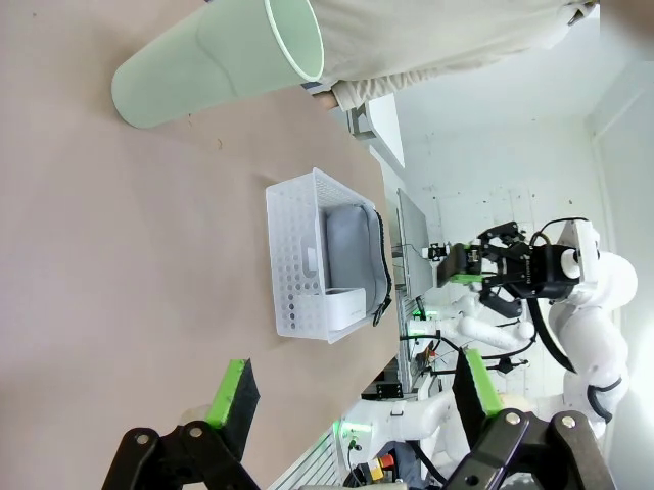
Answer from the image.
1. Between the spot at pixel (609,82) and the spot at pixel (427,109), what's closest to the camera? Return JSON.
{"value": "spot at pixel (609,82)"}
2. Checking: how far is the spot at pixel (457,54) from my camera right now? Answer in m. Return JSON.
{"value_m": 0.61}
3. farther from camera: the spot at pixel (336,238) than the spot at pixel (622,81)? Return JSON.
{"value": false}
